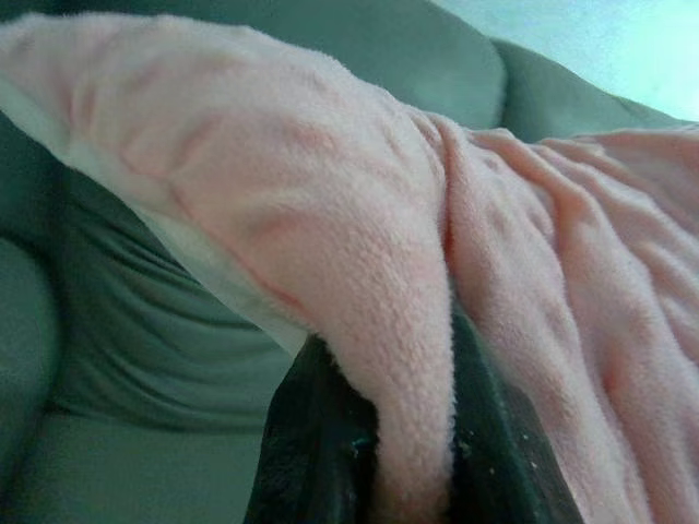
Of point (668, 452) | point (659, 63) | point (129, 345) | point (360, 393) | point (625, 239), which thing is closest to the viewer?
point (360, 393)

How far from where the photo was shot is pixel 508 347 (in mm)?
84

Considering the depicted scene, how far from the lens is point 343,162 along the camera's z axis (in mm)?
71

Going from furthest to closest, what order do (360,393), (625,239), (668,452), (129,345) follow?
(129,345) → (625,239) → (668,452) → (360,393)

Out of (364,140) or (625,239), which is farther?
(625,239)

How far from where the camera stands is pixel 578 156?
16.8 cm

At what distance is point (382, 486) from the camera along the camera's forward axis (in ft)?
0.185

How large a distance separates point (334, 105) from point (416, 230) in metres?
0.034

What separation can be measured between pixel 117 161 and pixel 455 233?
7.6 cm

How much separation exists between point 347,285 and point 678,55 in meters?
1.191

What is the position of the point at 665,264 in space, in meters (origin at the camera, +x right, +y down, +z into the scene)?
(0.087, 0.000, 0.121)

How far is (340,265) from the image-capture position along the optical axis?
0.061 meters

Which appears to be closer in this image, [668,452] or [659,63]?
[668,452]

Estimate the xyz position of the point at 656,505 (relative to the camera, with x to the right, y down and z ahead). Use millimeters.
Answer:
(58, 46, 84)

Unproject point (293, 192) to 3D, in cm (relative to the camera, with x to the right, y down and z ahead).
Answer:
(-0.9, -1.1, 6.8)

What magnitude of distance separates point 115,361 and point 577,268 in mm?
488

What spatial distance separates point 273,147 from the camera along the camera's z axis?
7.3 cm

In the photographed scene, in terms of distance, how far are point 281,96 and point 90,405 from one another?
0.518 meters

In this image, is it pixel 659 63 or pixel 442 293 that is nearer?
pixel 442 293

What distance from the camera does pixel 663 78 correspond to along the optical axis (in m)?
0.937

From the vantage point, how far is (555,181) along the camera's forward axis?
14.1cm

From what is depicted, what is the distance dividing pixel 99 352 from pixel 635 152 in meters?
0.505

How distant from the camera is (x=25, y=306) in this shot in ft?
1.516
